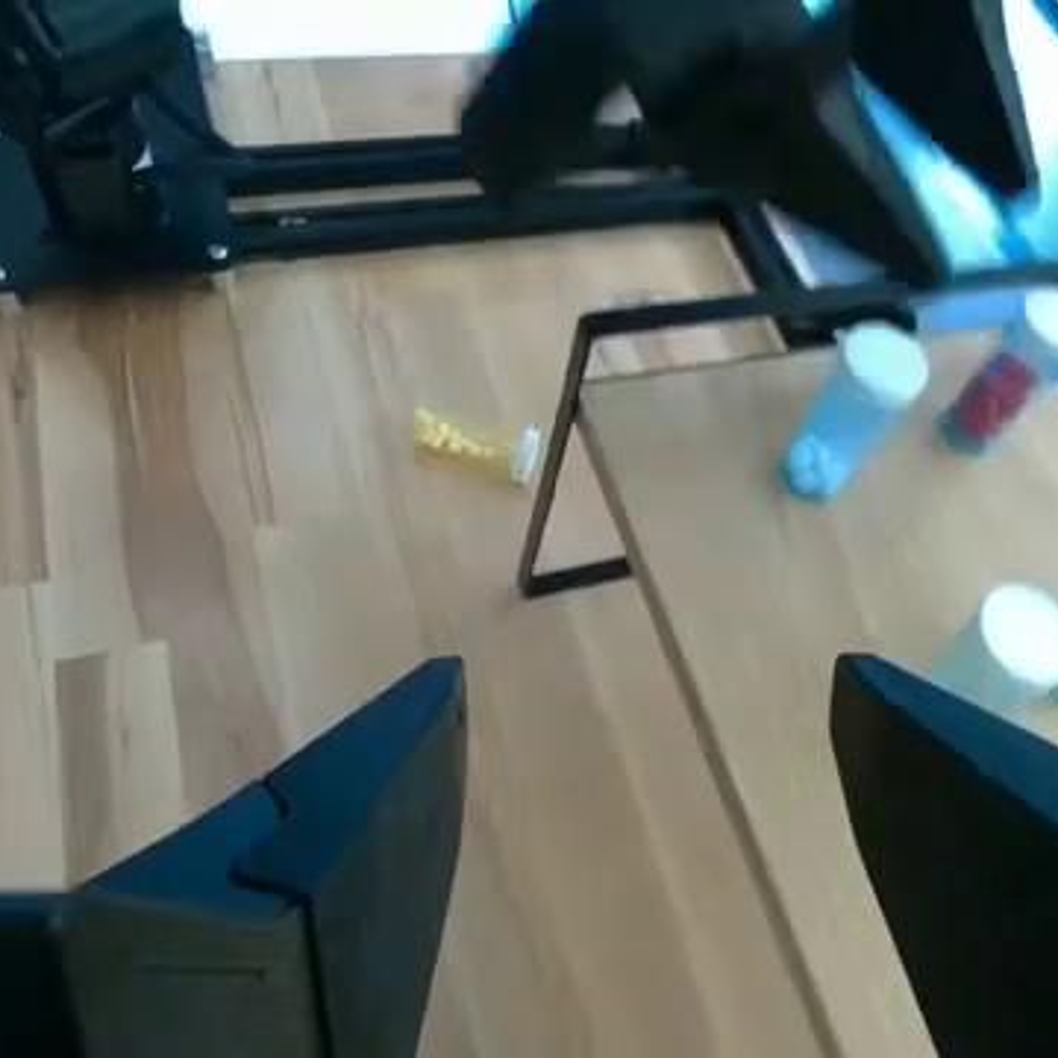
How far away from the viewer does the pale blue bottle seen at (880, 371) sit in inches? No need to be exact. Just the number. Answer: 11
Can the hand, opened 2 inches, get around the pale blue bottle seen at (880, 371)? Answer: yes
